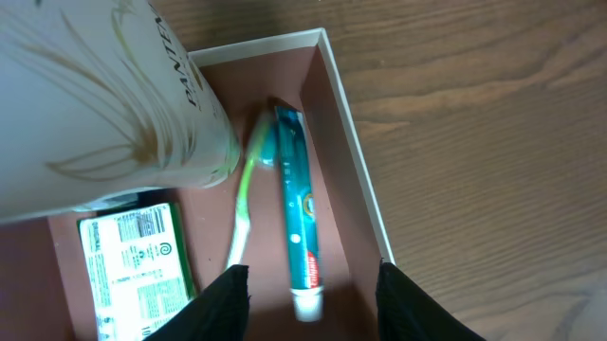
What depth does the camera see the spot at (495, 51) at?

Somewhere near 26.5 centimetres.

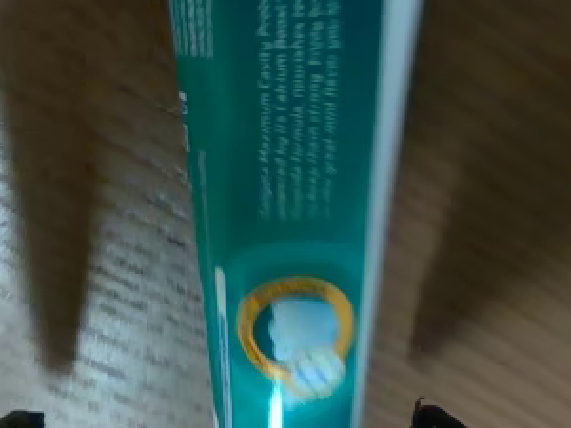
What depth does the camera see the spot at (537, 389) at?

Somewhere near 11.7 centimetres.

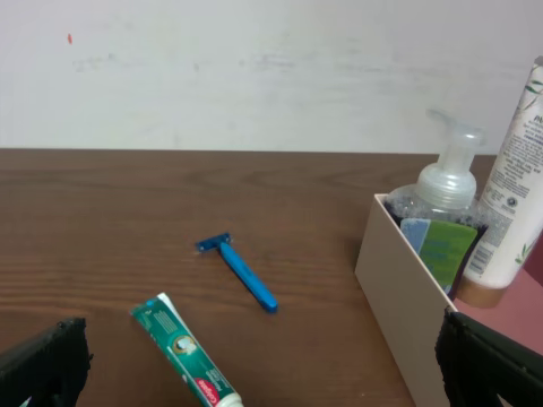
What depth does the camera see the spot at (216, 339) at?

Somewhere near 29.5 centimetres.

